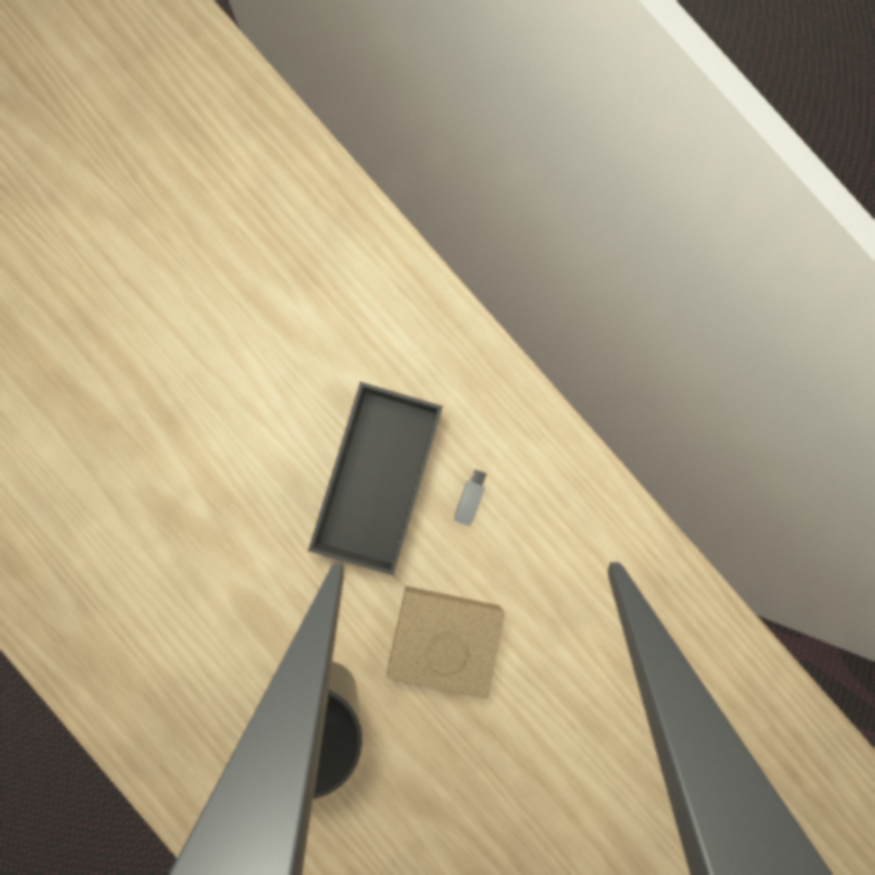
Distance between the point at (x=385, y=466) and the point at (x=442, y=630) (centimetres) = 14.7
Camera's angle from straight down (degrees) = 5
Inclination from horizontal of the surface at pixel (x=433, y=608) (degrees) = 0
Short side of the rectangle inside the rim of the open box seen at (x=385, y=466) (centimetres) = 6.5
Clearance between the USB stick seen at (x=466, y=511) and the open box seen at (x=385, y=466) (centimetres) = 3.8
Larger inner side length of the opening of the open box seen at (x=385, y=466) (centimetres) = 13.7
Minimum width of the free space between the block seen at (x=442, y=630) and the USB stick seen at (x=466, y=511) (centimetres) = 6.2
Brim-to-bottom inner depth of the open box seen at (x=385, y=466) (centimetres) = 3.7
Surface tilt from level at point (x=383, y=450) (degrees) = 0
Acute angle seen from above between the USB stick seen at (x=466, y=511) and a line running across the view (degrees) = 69
